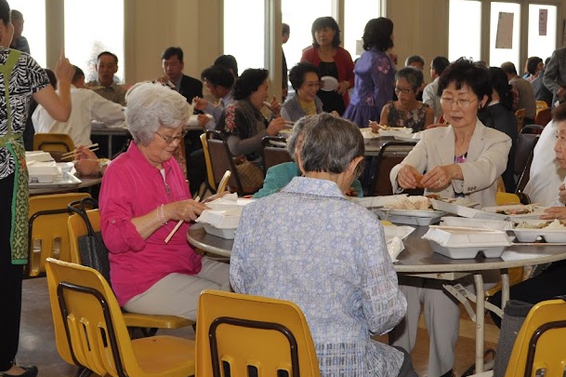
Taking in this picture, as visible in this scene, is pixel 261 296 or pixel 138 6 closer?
pixel 261 296

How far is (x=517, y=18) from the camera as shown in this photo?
1492 centimetres

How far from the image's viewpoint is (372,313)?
274 centimetres

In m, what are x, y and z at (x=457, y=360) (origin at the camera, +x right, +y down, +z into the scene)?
(0.80, 0.79, 4.71)

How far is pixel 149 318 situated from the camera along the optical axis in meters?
3.62

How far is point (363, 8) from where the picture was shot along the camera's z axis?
1297cm

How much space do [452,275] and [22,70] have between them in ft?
6.69

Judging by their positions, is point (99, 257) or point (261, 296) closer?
point (261, 296)

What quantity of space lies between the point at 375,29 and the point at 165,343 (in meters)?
5.64

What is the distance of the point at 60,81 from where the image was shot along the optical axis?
4612mm

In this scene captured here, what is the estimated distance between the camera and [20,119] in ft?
14.4

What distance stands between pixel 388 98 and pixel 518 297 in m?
4.86

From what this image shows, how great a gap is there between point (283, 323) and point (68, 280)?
844 millimetres

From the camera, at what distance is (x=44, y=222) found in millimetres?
4510

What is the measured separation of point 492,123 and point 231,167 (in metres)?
1.74

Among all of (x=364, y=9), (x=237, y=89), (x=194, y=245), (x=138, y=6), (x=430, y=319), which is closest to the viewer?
(x=194, y=245)

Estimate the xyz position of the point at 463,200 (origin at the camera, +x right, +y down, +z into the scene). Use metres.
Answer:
(0.73, 0.05, 4.18)

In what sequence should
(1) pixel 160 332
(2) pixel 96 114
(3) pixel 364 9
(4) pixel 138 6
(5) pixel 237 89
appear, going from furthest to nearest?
(3) pixel 364 9 → (4) pixel 138 6 → (2) pixel 96 114 → (5) pixel 237 89 → (1) pixel 160 332

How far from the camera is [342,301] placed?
2.74 metres

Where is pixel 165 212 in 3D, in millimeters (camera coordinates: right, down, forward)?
(-402, 83, 3568)

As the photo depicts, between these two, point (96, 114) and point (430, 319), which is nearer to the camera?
point (430, 319)

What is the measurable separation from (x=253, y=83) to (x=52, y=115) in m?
2.77

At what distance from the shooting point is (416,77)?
784cm
